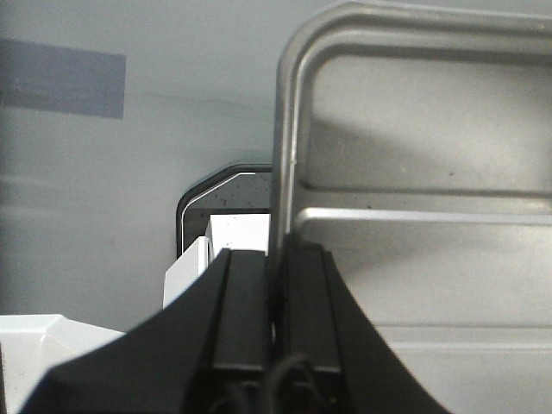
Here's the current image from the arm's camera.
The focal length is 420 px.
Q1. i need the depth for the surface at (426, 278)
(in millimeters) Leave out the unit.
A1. 138

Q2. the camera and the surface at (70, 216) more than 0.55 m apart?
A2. yep

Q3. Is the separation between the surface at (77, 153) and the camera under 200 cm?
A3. yep

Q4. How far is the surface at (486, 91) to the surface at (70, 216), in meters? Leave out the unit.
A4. 0.955

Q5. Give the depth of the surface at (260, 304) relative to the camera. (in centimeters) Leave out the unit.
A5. 9.7

